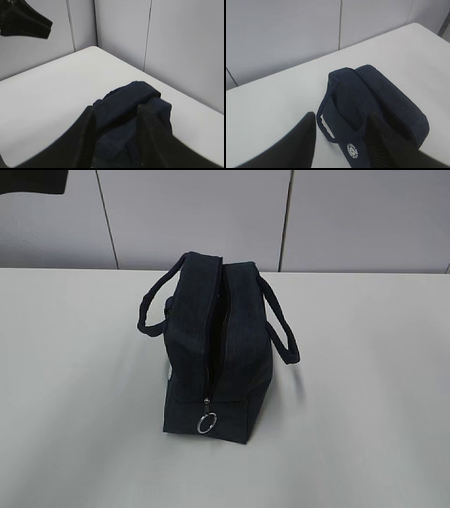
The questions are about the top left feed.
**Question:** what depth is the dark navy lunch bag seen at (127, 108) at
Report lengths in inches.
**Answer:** 15 in

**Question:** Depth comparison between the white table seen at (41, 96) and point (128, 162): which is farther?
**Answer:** the white table seen at (41, 96)

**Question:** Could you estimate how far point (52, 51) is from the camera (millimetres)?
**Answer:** 928 mm

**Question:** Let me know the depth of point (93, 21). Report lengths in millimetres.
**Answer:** 1026 mm

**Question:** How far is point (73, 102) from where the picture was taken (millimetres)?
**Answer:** 704 mm

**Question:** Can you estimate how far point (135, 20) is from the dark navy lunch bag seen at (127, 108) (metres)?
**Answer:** 0.53 m

